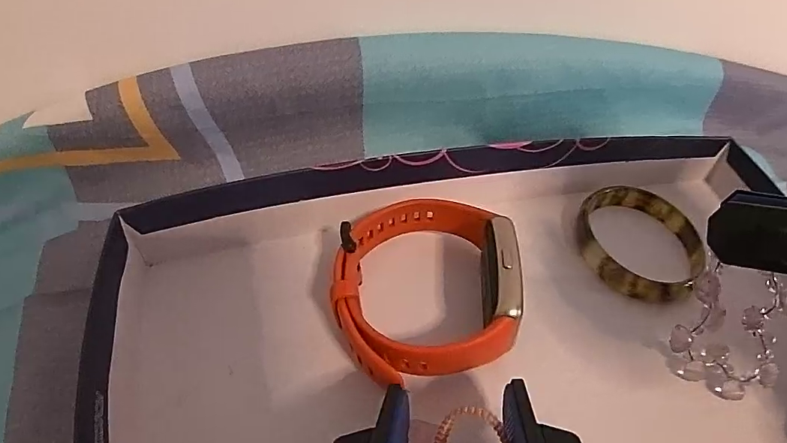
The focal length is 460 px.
Prompt: Can I get the width of the orange watch?
Response: ~5.9 cm.

Prompt: How far does the camera sit from the orange watch?
Response: ~13.2 cm.

